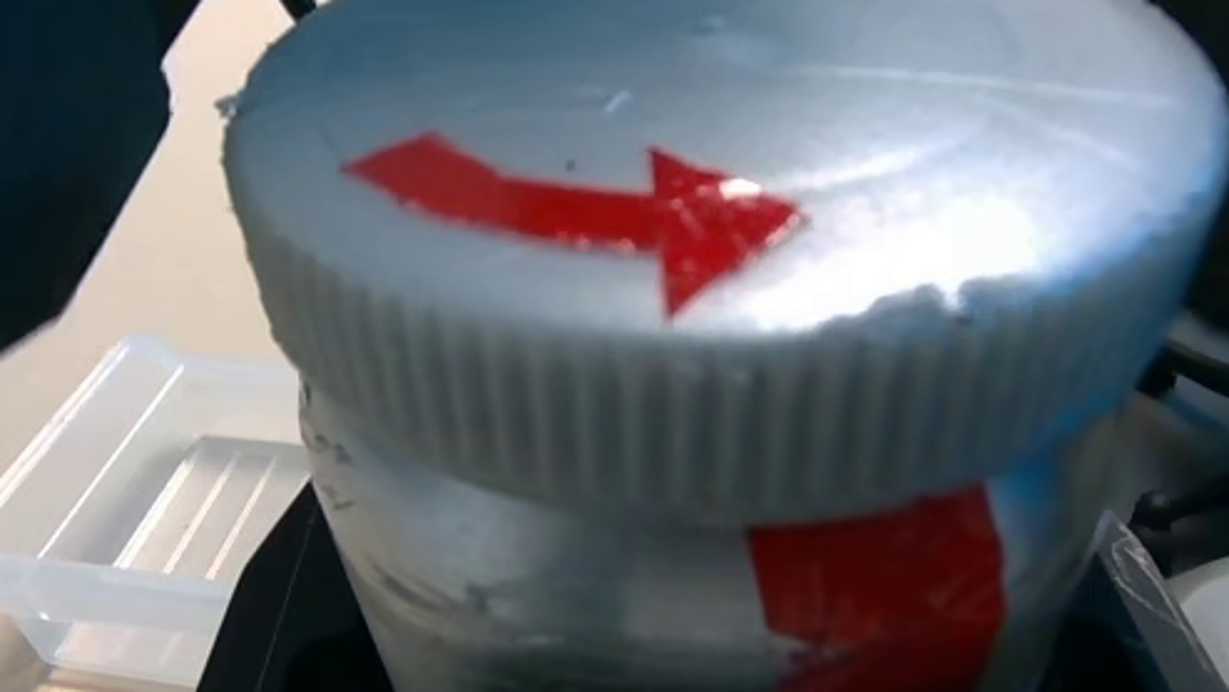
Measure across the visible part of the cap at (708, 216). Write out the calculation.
Real size: about 5.7 cm
Endpoints: (240, 216), (1210, 216)
Size in the image = 1210 - 240 = 970 px
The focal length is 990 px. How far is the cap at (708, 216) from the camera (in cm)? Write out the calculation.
Distance = focal length * real size / size in the image = 990 * 5.7 / 970 = 5.8 cm
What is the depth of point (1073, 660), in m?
0.081
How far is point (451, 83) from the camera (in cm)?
6.5
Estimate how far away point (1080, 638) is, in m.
0.080
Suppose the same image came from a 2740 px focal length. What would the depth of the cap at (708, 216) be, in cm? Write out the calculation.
Distance = focal length * real size / size in the image = 2740 * 5.7 / 970 = 16.1 cm
